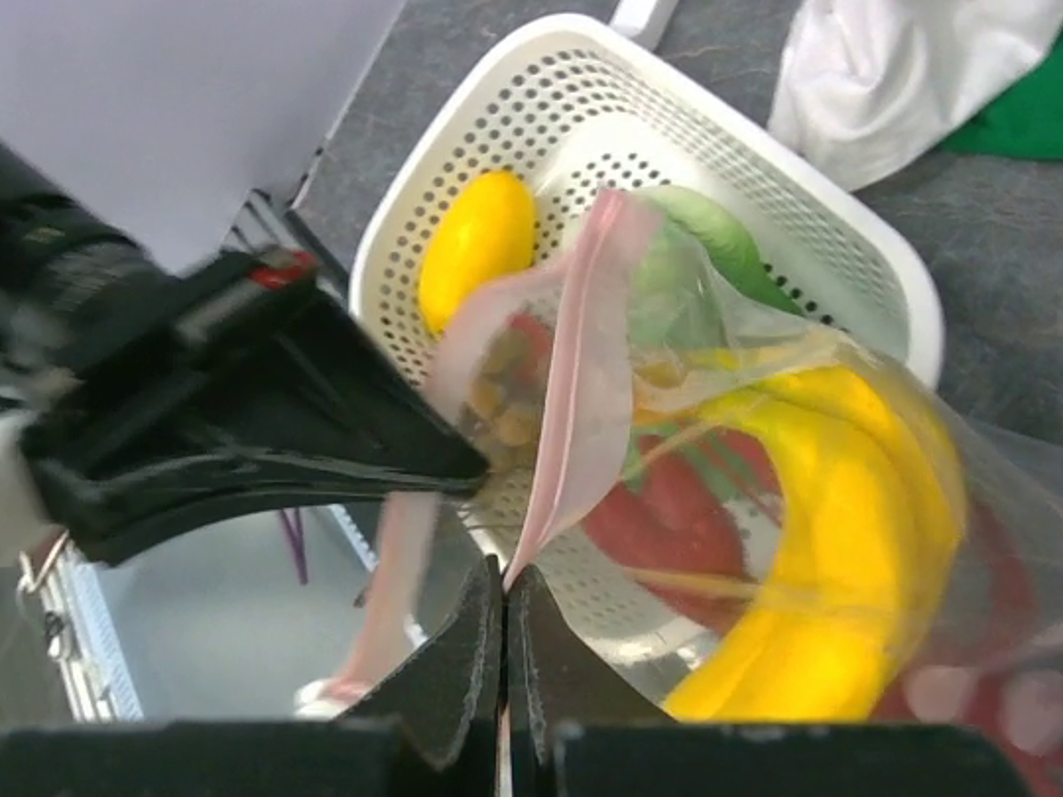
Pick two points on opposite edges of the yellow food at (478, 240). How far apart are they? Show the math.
True size ≈ 9.7 cm
Endpoints: (417, 287), (532, 200)
Apparent size = sqrt((532 - 417)^2 + (287 - 200)^2) = 144 px
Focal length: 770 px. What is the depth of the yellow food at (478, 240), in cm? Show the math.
Distance = focal length * true size / apparent size = 770 * 9.7 / 144 = 51.9 cm
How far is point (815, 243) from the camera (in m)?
0.380
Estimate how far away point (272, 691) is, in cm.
65.2
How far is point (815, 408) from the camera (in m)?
0.223
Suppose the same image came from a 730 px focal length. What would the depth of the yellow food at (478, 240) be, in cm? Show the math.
Distance = focal length * true size / apparent size = 730 * 9.7 / 144 = 49.2 cm
